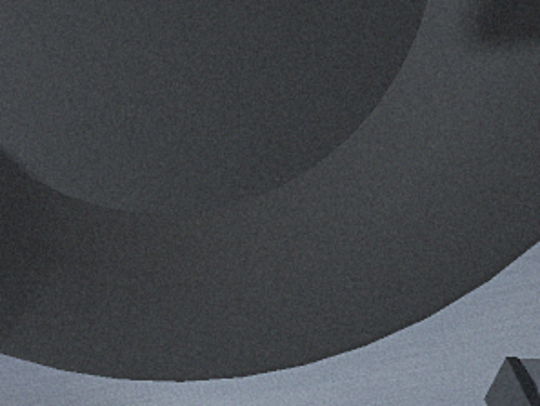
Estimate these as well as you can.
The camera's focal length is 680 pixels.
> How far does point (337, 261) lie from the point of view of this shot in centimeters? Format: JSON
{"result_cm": 16.8}
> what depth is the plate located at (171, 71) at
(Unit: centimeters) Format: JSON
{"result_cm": 14.7}
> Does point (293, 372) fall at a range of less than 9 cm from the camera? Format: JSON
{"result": false}
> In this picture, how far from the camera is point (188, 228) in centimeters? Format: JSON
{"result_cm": 16.9}
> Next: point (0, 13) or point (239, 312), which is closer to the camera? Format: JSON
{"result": "point (0, 13)"}
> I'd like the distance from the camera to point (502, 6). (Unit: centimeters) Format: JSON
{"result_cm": 14.2}
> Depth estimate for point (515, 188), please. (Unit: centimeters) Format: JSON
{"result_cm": 15.4}
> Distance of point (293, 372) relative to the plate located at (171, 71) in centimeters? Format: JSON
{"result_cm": 10.7}
